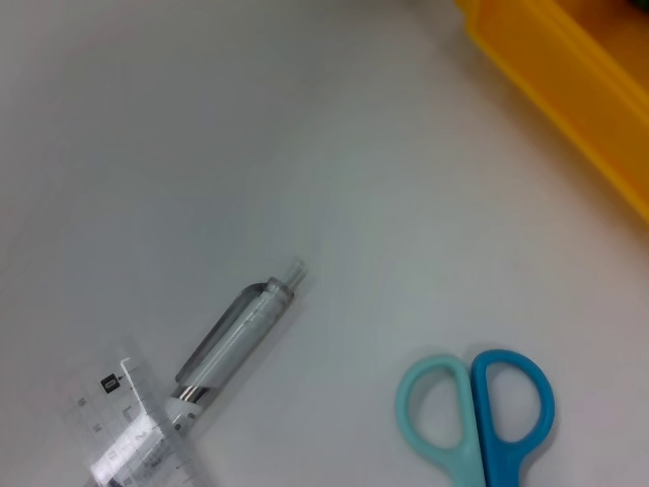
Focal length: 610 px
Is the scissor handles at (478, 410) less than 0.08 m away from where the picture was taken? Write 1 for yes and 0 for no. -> 0
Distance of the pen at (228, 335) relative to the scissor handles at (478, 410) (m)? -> 0.090 m
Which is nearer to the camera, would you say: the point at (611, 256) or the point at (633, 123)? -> the point at (633, 123)
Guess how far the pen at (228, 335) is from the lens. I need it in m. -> 0.218 m
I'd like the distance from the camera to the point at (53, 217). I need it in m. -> 0.239 m
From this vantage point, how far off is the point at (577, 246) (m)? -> 0.228 m
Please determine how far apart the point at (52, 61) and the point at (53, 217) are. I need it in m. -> 0.069 m
